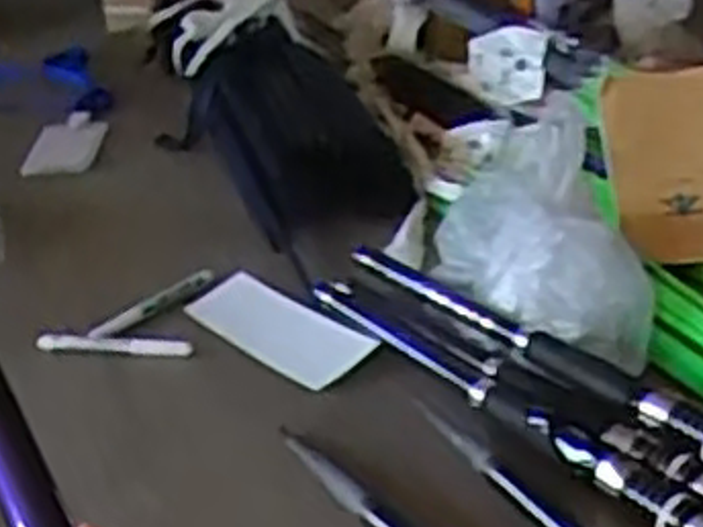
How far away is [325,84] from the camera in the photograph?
1.230 m

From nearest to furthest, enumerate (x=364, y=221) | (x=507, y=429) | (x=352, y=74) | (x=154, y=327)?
(x=507, y=429)
(x=154, y=327)
(x=364, y=221)
(x=352, y=74)

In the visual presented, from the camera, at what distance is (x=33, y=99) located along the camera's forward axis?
1414 millimetres

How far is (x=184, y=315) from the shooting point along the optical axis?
0.977 meters

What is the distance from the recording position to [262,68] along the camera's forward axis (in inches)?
50.08

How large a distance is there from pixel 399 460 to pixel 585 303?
0.166m

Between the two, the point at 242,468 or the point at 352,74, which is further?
the point at 352,74

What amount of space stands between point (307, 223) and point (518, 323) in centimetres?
26.4

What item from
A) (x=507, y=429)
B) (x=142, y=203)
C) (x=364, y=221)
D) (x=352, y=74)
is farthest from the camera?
(x=352, y=74)

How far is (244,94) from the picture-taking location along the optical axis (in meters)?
1.216

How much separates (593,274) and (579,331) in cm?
3.9

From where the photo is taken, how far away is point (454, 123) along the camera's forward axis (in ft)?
3.999

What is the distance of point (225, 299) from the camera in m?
0.991

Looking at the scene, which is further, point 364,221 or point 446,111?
point 446,111

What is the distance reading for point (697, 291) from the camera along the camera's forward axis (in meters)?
0.870

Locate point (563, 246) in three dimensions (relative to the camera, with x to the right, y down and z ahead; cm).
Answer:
(14.0, -1.1, 83.5)

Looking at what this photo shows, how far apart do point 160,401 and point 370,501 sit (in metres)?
0.222

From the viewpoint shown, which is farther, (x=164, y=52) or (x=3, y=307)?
(x=164, y=52)

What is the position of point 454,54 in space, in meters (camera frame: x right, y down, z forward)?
(0.109, -0.221, 1.335)

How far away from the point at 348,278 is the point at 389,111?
13.17 inches

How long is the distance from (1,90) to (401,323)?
0.751 meters

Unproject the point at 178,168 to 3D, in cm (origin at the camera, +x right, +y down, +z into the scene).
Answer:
(-16.8, -9.3, 121.8)

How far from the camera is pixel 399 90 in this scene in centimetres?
130.8
